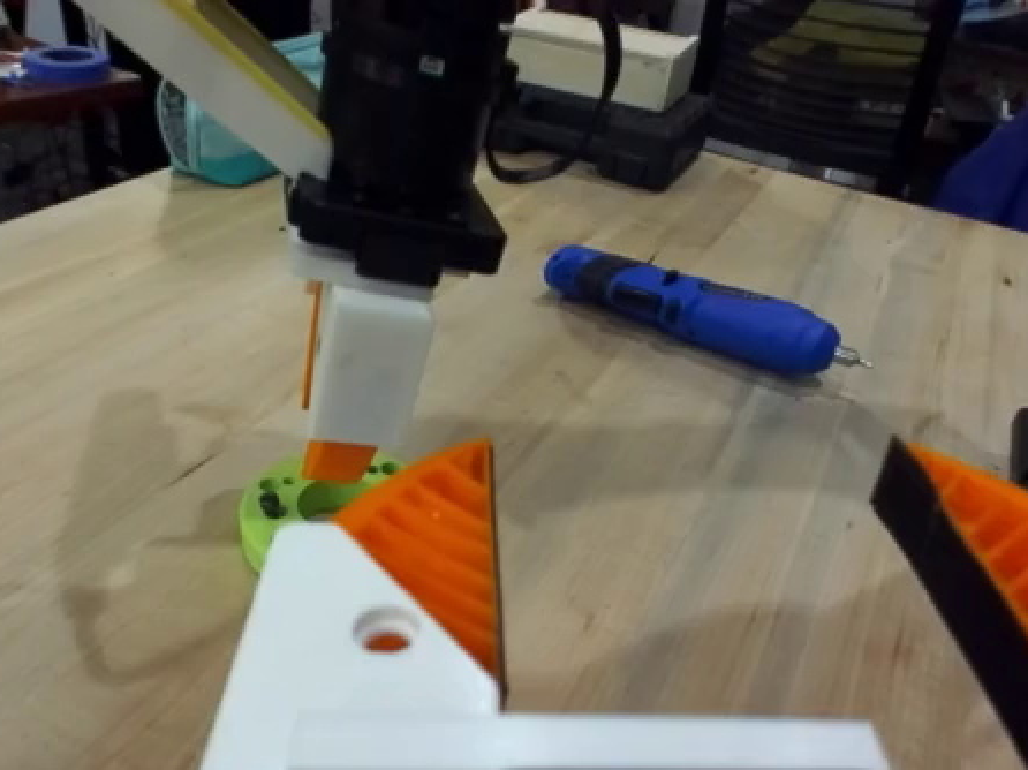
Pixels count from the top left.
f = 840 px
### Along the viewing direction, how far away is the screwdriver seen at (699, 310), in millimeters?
About 573 mm

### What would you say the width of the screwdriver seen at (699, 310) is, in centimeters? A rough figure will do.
About 5 cm

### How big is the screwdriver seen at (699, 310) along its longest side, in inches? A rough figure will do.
About 8 in

